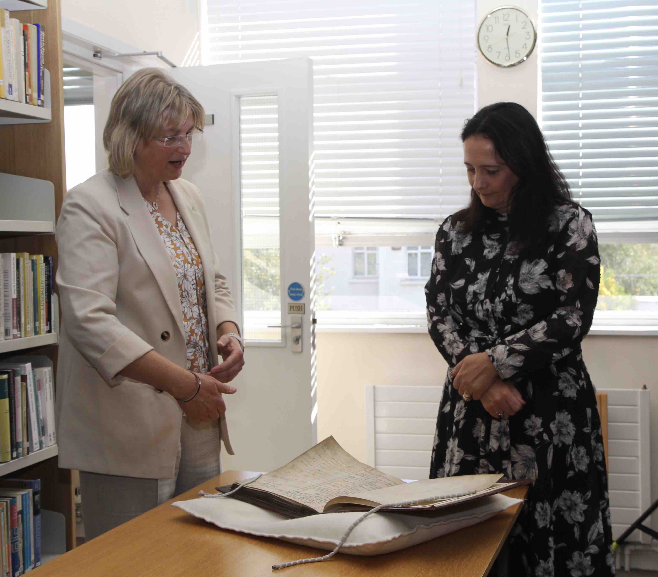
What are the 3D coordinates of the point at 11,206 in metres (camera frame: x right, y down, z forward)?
(-0.85, -0.22, 1.68)

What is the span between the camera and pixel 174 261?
1.44 meters

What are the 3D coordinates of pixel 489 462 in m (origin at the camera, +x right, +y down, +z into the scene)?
(0.36, 0.39, 1.42)

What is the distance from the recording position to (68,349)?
4.51 feet

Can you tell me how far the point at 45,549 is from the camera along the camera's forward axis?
1798mm

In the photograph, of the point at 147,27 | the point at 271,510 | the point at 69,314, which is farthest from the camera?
the point at 147,27

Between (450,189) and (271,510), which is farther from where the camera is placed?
(450,189)

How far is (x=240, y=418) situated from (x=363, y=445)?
2.12 ft

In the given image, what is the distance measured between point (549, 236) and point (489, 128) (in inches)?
11.8

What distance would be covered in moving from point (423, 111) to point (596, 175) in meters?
0.87

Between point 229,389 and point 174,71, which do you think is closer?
point 229,389

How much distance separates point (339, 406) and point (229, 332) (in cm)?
163

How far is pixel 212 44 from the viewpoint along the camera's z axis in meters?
3.27

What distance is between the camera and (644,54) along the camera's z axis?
9.40 feet

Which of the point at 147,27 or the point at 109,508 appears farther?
the point at 147,27

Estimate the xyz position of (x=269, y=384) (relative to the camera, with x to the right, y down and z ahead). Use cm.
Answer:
(-27, 43, 280)

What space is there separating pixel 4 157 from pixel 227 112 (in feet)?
3.90

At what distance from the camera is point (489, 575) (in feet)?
4.19

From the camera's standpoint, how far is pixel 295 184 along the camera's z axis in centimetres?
274

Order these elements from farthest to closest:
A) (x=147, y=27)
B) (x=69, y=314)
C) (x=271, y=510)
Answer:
(x=147, y=27) → (x=69, y=314) → (x=271, y=510)

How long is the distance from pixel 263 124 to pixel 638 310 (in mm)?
1955

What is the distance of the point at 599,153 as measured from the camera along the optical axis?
115 inches

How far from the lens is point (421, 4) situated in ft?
9.89
